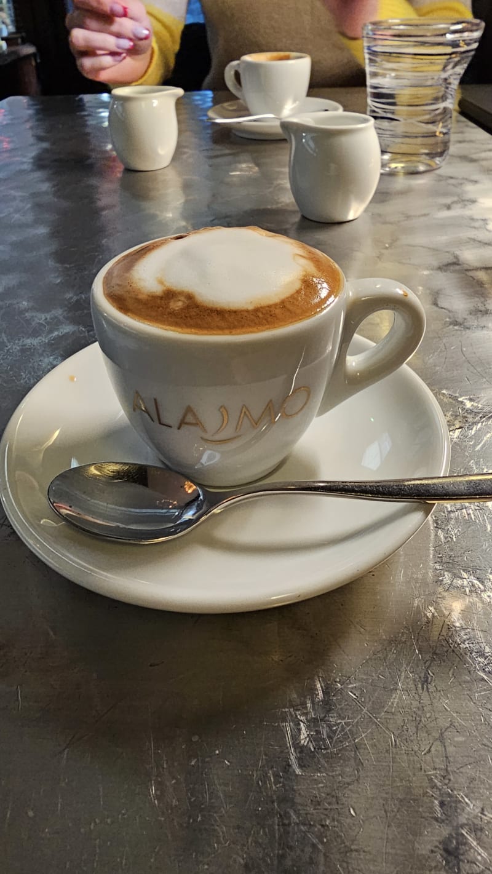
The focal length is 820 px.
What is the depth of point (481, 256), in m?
0.417
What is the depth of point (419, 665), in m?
0.223
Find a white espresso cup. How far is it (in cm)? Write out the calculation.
Position in the image: (251, 351)
Edge pixels: (105, 357), (422, 328)
Span in pixels = sqrt((422 - 105)^2 + (357 - 328)^2) = 318 px
Actual span ≈ 9.4 cm
Distance from the camera = focal length * actual span / span in pixels = 820 * 9.4 / 318 = 24.2 cm
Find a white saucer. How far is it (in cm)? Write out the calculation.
Position in the image: (267, 123)
Edge pixels: (209, 116), (342, 109)
Span in pixels = sqrt((342 - 209)^2 + (116 - 109)^2) = 133 px
Actual span ≈ 9.9 cm
Distance from the camera = focal length * actual span / span in pixels = 820 * 9.9 / 133 = 61.0 cm
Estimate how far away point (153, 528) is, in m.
0.233
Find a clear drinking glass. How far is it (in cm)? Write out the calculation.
Position in the image: (415, 87)
Edge pixels: (403, 172), (425, 20)
Span in pixels = sqrt((425 - 403)^2 + (172 - 20)^2) = 154 px
Actual span ≈ 10.0 cm
Distance from the camera = focal length * actual span / span in pixels = 820 * 10.0 / 154 = 53.2 cm
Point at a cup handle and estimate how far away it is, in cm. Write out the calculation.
Position in the image: (384, 349)
Edge pixels: (320, 415), (404, 286)
Span in pixels = sqrt((404 - 320)^2 + (415 - 286)^2) = 154 px
Actual span ≈ 4.9 cm
Distance from the camera = focal length * actual span / span in pixels = 820 * 4.9 / 154 = 26.1 cm
